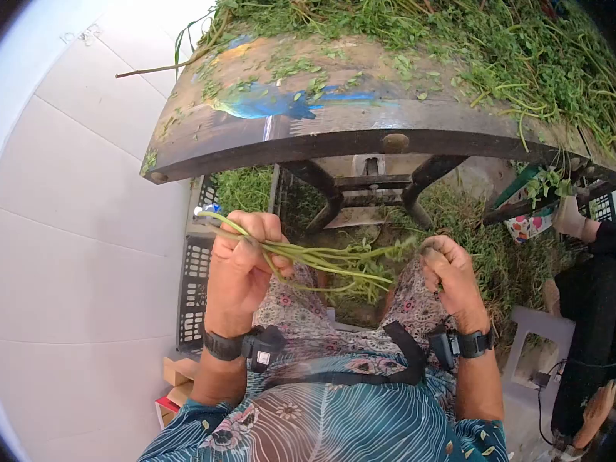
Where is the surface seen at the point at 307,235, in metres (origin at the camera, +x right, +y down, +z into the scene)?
(-0.004, 0.019, 0.966)

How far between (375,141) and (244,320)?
9.44 inches

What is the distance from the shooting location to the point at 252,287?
23.7 cm

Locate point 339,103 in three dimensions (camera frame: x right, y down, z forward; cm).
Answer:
(3.5, -14.0, 23.1)

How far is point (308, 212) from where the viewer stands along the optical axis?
100.5 centimetres

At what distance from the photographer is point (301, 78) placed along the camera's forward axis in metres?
0.26

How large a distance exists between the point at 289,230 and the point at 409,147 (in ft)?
2.27

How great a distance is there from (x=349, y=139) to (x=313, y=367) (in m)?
0.30

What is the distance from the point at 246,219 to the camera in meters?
0.20

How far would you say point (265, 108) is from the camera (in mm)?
255

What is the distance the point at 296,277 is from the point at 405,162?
0.70 m

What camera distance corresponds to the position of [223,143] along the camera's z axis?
259 mm

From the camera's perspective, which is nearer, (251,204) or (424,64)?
(424,64)

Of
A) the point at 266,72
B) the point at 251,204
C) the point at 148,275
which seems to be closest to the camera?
the point at 266,72

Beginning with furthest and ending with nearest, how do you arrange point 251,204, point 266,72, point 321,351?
point 251,204 → point 321,351 → point 266,72

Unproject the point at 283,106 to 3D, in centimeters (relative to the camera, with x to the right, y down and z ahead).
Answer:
(-2.8, -14.6, 24.9)

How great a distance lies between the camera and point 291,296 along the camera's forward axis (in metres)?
0.46

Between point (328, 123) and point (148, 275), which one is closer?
point (328, 123)

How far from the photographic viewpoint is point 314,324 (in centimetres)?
43.5

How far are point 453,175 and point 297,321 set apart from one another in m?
0.90

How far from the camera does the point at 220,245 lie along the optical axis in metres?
0.22

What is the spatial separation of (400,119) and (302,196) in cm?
80.6
